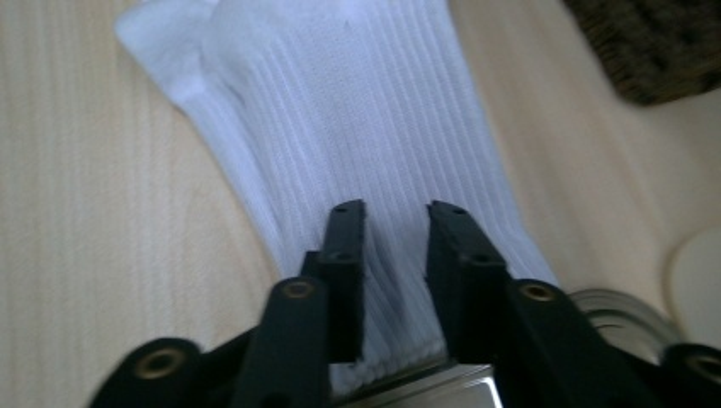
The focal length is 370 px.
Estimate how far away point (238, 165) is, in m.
0.121
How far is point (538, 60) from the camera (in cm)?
15.2
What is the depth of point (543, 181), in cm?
13.5
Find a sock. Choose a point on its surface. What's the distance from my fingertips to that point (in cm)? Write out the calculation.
Where the fingertips would meet: at (389, 225), depth: about 11.2 cm
Sock: at (318, 87), depth: about 10.9 cm
Ahead = object depth - fingertip depth = 10.9 - 11.2 = -0.3 cm
Right of the fingertips: about -2.1 cm
Down from the fingertips: about -4.1 cm
Straight-line distance = sqrt(ahead^2 + right^2 + down^2) = sqrt((-0.3)^2 + (-2.1)^2 + (-4.1)^2) = 4.6 cm
